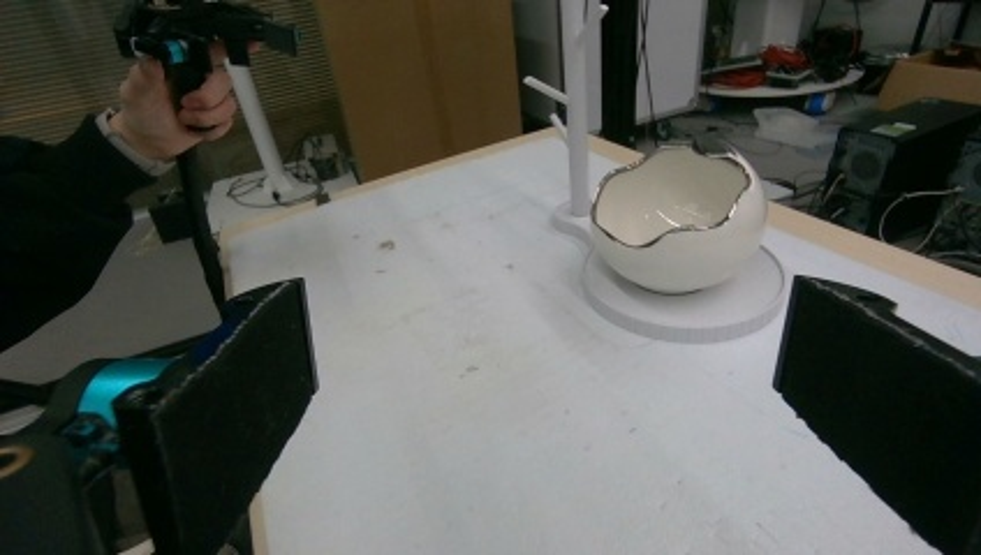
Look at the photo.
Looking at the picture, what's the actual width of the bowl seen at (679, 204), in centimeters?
12.5 centimetres
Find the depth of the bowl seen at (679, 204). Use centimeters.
43.3 centimetres
